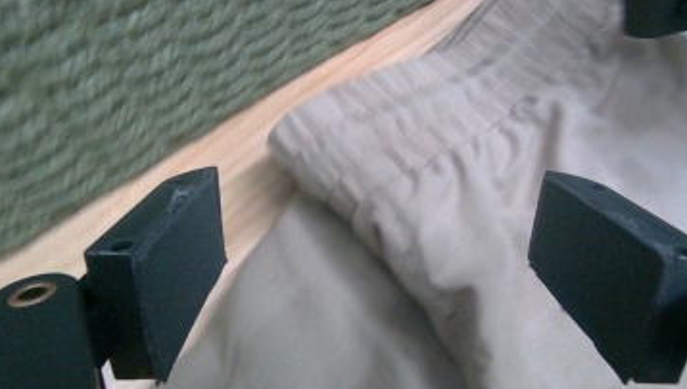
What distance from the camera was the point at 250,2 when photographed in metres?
0.162

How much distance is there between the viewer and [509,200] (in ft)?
0.596

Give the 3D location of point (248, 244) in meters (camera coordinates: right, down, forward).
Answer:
(-0.039, 0.020, 0.172)

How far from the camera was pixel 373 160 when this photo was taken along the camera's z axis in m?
0.164

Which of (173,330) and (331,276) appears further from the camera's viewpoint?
(331,276)

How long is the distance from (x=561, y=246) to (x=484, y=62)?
15.9 centimetres

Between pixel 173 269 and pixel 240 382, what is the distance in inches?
3.48

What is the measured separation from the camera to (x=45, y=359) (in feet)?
0.167

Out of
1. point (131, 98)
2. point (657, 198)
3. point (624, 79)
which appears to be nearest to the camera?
point (131, 98)

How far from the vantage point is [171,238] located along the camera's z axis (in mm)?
74

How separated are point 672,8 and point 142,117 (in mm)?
205

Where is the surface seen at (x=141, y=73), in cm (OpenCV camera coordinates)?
(-7.2, -4.3, 14.6)

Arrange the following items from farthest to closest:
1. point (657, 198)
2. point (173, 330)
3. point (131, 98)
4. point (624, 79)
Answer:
point (624, 79) → point (657, 198) → point (131, 98) → point (173, 330)

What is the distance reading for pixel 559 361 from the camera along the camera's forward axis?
14.9 cm

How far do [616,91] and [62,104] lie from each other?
251mm

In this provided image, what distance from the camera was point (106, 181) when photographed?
16.9 centimetres

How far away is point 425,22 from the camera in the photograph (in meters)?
0.261

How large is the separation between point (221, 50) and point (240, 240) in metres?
0.078

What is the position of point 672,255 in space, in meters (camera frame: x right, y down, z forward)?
(0.050, 0.009, 0.063)

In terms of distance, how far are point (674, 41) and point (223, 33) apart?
230mm

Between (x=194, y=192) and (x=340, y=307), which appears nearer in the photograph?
(x=194, y=192)

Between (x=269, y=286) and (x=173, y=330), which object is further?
(x=269, y=286)

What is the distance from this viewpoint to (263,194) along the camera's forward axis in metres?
0.184
